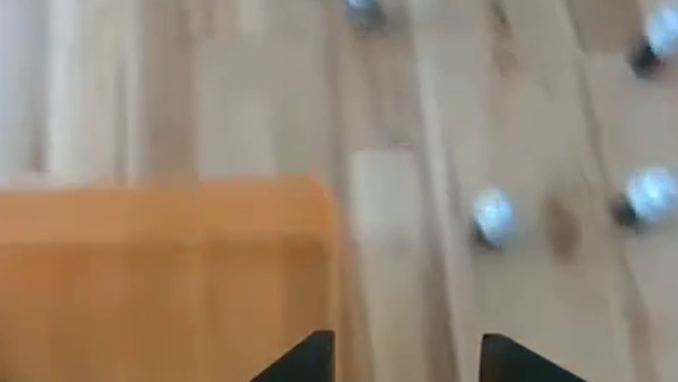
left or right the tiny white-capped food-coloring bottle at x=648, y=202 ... Right.
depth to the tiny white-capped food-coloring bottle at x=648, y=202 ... 0.261 m.
